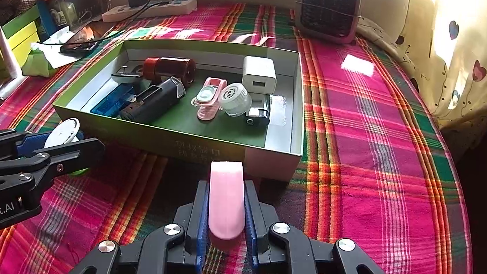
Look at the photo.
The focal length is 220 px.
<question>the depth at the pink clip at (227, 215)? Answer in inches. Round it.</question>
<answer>4 in.</answer>
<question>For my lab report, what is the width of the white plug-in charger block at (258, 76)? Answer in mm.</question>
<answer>32 mm.</answer>
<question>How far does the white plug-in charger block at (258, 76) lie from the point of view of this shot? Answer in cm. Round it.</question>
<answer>20 cm.</answer>
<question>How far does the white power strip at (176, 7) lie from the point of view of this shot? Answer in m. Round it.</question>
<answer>0.43 m.</answer>
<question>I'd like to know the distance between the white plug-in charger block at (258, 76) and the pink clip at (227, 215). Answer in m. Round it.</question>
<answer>0.14 m.</answer>
